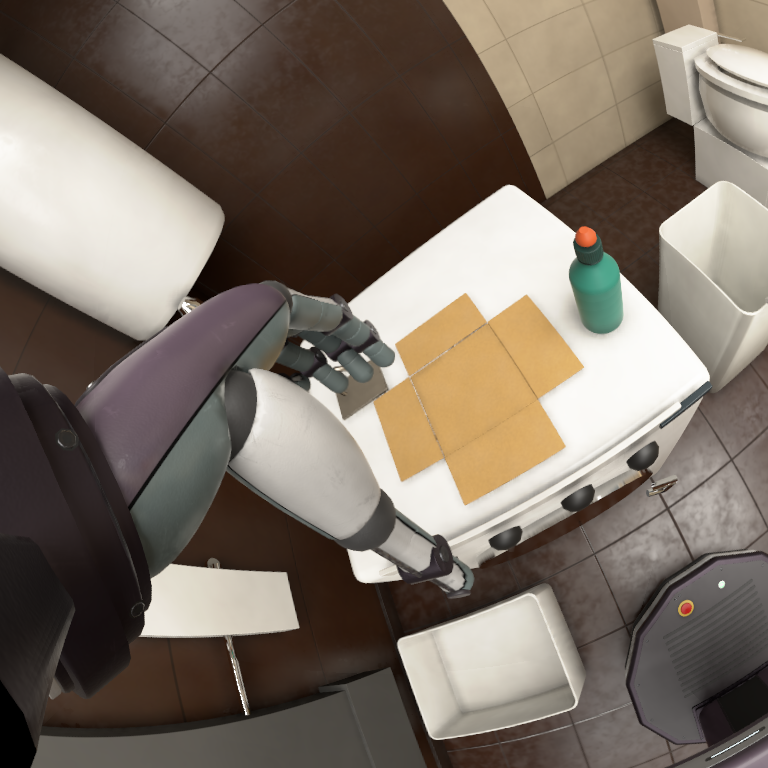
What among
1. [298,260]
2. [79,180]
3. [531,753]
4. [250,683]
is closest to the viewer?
[79,180]

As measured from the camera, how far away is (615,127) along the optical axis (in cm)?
138.8

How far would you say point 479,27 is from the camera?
3.085 feet

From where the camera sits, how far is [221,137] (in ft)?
3.541

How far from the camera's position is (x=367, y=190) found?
57.19 inches

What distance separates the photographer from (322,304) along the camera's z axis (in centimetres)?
15.5

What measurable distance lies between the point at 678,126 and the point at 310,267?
2.348m

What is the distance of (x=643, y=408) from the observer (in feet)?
1.440

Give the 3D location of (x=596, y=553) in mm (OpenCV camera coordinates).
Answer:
(736, 587, 1038)

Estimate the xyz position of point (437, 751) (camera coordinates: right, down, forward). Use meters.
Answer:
(0.211, 1.448, 0.927)

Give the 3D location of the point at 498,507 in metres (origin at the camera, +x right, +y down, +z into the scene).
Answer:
(0.173, 0.186, 0.518)

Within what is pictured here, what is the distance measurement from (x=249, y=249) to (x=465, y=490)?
1.421 m

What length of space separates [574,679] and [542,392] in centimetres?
94.6

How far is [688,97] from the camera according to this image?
0.833m

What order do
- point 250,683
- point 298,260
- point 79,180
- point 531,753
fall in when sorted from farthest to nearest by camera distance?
1. point 298,260
2. point 531,753
3. point 250,683
4. point 79,180

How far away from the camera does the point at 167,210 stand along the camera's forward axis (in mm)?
811

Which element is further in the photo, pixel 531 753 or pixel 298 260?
pixel 298 260

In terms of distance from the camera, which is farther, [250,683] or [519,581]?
[519,581]

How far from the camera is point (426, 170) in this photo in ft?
4.735

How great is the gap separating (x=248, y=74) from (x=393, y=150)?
2.211 ft

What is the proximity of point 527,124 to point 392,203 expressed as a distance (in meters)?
0.772

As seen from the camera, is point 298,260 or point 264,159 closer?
point 264,159

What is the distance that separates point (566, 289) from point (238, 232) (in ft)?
4.457
